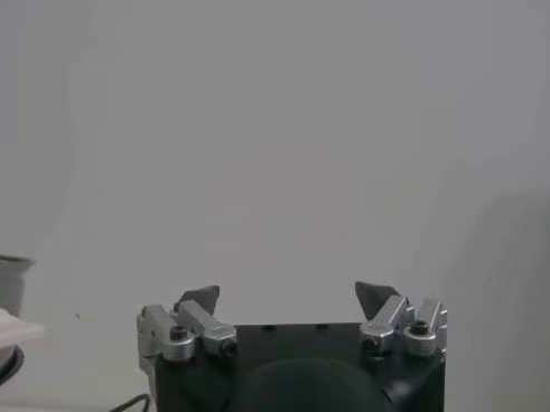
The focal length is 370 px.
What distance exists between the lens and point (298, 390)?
0.123m

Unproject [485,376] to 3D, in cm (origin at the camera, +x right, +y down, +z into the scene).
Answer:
(30.8, 25.0, 52.6)

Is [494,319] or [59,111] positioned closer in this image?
[494,319]

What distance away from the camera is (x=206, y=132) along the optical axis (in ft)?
1.924

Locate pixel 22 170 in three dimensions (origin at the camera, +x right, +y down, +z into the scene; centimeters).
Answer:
(-40.0, -5.6, 58.7)

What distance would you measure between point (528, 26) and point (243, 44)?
46.4 cm

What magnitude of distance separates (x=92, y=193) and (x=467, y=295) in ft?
1.953

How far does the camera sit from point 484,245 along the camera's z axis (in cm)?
55.2

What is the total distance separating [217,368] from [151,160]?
49.3cm

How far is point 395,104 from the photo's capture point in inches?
22.97

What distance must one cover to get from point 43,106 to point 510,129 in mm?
747

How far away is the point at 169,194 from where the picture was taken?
22.65 inches

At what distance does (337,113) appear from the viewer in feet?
1.916

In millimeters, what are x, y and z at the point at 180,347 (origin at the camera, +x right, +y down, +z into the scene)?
(-37, 56, 144)

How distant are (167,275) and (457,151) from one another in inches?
19.17

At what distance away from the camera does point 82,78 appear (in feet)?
1.981

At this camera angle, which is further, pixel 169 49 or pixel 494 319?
pixel 169 49

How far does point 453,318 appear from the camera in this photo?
21.23 inches

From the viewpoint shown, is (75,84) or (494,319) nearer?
(494,319)

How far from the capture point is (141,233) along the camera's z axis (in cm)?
56.8

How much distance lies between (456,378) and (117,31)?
759 mm
